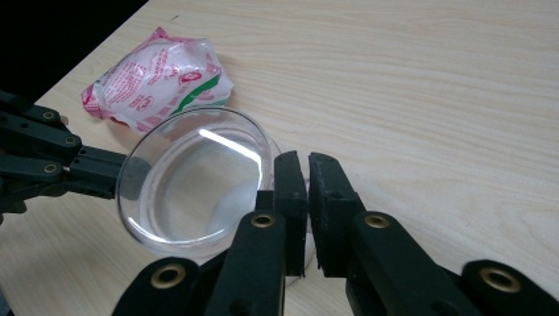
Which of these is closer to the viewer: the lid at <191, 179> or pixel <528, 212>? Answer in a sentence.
Between pixel <528, 212> and the lid at <191, 179>, the nearer to the camera turns out to be the lid at <191, 179>.

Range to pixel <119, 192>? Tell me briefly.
The range from the camera to pixel <119, 192> is 5.1 inches.

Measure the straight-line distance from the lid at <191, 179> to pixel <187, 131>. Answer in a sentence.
In the real scene, the lid at <191, 179> and pixel <187, 131> are separated by 1.0 inches, point to point.

